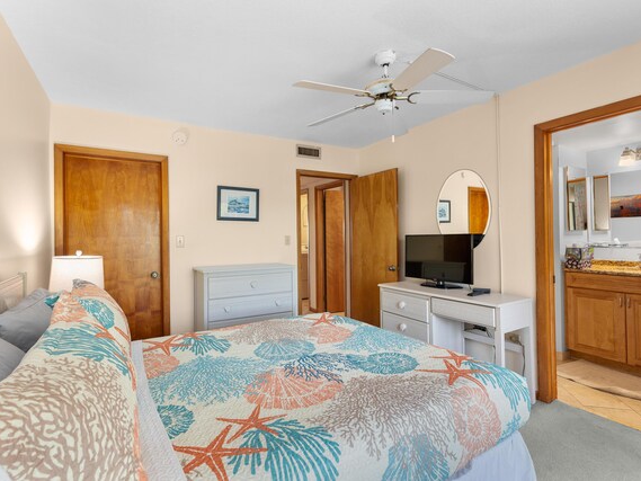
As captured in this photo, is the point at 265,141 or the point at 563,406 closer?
the point at 563,406

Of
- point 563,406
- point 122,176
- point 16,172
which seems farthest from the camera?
point 122,176

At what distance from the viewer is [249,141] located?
368 centimetres

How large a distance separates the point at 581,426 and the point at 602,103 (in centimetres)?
210

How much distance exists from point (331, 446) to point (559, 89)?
282cm

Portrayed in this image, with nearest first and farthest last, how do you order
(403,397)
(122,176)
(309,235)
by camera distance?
(403,397), (122,176), (309,235)

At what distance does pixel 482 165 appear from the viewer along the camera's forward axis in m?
3.06

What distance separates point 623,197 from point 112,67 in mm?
4849

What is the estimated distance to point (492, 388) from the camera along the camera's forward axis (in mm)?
1369

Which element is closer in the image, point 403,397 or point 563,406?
point 403,397

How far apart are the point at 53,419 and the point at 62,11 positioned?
2018 millimetres

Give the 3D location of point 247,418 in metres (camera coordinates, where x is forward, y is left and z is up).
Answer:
(1.09, 0.23, -0.56)

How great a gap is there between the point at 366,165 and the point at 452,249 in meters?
1.71

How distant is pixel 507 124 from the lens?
285 centimetres

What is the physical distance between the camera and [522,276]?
2793mm

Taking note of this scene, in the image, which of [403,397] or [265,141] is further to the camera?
[265,141]

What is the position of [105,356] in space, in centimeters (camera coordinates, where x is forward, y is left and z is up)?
(84, 53, -29)

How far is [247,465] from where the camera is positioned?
864mm

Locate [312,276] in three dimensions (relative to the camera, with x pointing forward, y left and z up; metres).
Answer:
(5.80, 0.14, -0.60)

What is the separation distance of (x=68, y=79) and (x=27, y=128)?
0.51m

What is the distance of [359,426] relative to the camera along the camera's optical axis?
105cm

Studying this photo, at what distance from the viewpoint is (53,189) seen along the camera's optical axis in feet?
9.06

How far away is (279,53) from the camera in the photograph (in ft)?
6.96
